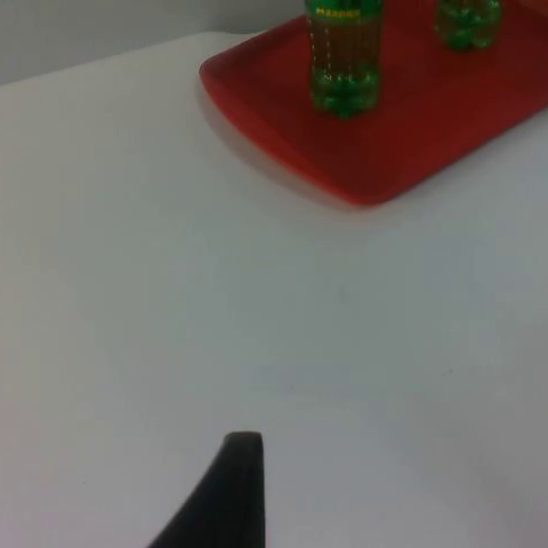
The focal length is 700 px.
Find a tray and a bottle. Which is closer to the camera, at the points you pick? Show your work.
Tray: pixel (449, 102), depth: about 63.7 cm
Bottle: pixel (344, 27), depth: about 56.4 cm
Depths: 56.4 < 63.7
Closer: bottle
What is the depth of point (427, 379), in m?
0.453
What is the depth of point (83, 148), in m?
0.636
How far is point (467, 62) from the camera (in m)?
0.675
